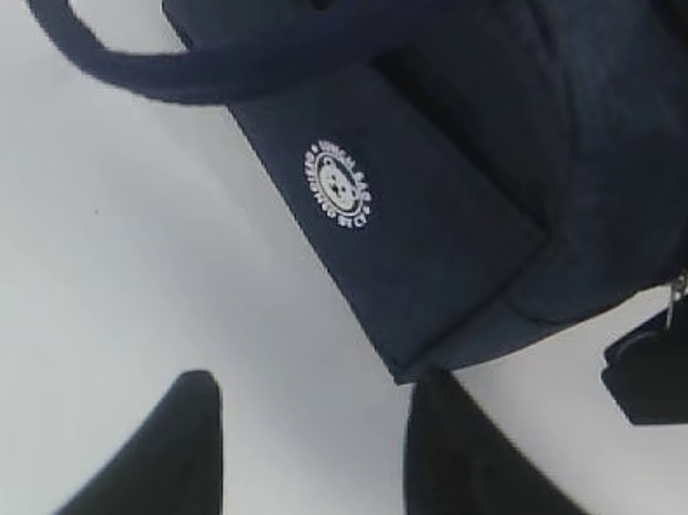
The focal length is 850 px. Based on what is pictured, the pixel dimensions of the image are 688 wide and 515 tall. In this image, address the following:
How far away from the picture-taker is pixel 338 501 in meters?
0.290

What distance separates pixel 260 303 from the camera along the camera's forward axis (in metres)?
0.310

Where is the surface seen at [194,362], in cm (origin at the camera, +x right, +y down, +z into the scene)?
(-5.2, 3.7, 30.0)

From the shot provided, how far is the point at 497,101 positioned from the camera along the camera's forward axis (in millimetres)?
166

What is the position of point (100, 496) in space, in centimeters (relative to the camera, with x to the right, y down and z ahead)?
(-2.4, 2.3, 8.5)

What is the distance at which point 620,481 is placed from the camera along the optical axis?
0.306 m

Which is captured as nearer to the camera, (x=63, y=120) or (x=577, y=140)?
(x=577, y=140)

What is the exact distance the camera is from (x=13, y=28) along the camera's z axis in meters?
0.339

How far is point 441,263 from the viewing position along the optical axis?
21.8cm

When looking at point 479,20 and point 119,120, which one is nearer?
point 479,20

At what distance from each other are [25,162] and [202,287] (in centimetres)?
8.5

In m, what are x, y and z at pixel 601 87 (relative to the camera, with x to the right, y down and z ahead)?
(0.045, -0.030, 0.150)

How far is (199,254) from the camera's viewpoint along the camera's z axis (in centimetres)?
31.4

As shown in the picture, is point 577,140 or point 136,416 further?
point 136,416

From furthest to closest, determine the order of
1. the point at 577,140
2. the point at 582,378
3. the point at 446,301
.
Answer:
the point at 582,378
the point at 446,301
the point at 577,140

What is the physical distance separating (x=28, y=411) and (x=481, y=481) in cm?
23.4

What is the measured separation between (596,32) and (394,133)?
0.210ft

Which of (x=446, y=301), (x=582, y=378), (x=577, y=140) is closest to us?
(x=577, y=140)

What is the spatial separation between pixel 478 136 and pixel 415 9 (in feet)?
0.127

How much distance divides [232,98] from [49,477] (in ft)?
0.577

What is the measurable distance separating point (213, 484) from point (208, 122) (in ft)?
0.795

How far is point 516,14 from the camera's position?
0.149 m

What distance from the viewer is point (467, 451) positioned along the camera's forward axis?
0.311 feet
